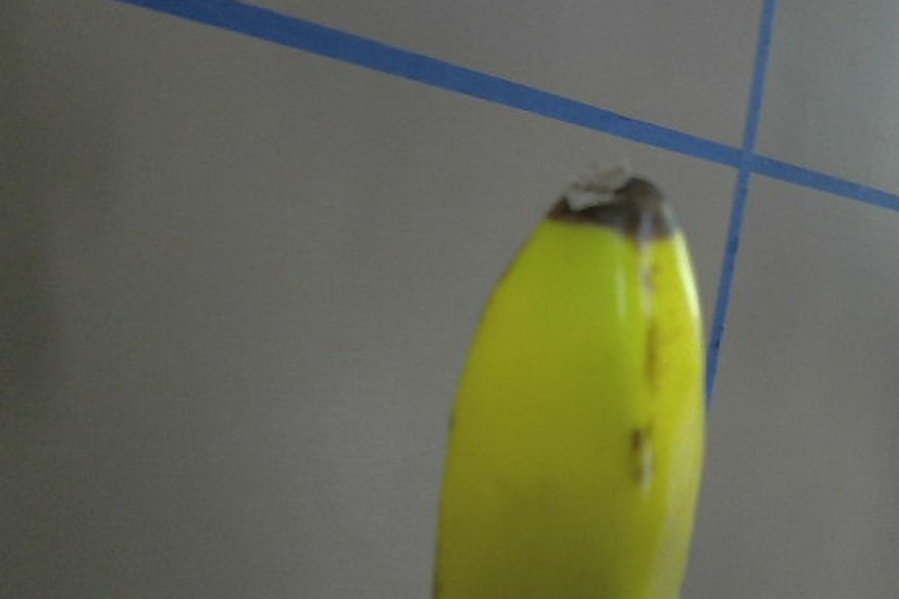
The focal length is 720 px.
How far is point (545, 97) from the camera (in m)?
0.31
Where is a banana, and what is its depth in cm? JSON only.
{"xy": [571, 478], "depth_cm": 9.3}
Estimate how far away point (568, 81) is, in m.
0.32
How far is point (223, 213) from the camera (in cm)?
24.3
